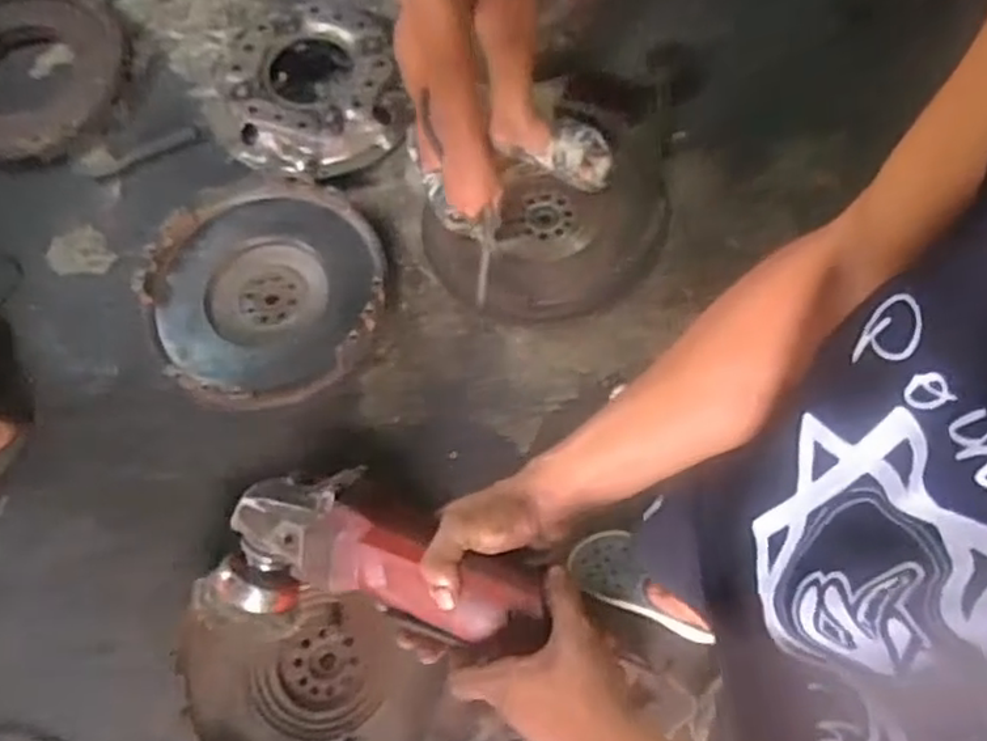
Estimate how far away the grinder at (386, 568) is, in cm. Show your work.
Edges: (237, 500), (549, 619)
True size ≈ 22.5 cm
Size in the image = √((549 - 237)² + (619 - 500)²) = 334 px
Focal length ≈ 820 px
Distance = focal length · true size / size in the image = 820 · 22.5 / 334 = 55.2 cm
